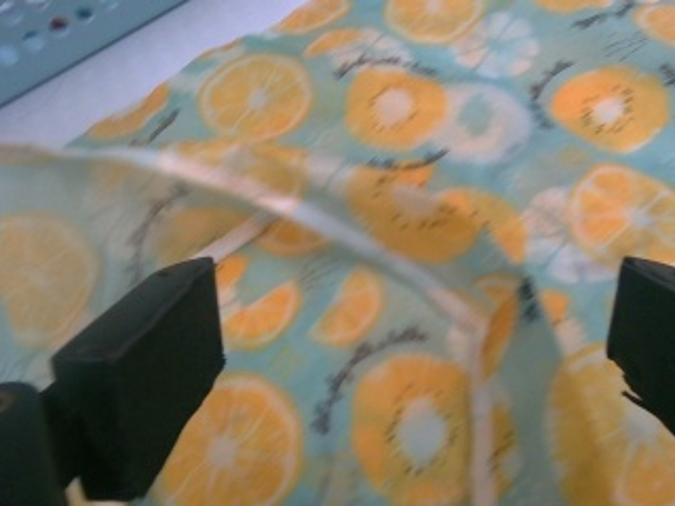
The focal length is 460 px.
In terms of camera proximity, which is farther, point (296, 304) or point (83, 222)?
point (83, 222)

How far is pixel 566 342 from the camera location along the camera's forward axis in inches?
5.94

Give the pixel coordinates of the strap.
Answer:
(332, 228)

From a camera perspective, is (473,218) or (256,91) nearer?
(473,218)

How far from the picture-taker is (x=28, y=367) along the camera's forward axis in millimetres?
183

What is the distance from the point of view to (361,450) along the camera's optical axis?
0.146 meters

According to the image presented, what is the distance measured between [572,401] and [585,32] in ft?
0.581

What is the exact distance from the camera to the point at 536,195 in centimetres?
18.0

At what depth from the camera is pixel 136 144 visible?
215mm

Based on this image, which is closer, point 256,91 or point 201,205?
point 201,205

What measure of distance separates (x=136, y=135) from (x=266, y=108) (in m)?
0.061

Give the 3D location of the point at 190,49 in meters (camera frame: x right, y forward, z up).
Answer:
(-0.081, 0.261, 0.113)

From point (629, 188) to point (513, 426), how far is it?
0.349 ft

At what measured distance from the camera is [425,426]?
145 mm

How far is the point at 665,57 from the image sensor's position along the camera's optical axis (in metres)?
0.197

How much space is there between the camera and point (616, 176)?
17.7 cm

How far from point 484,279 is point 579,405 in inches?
2.07

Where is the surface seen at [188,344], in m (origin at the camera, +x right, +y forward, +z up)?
(-0.027, 0.085, -0.017)
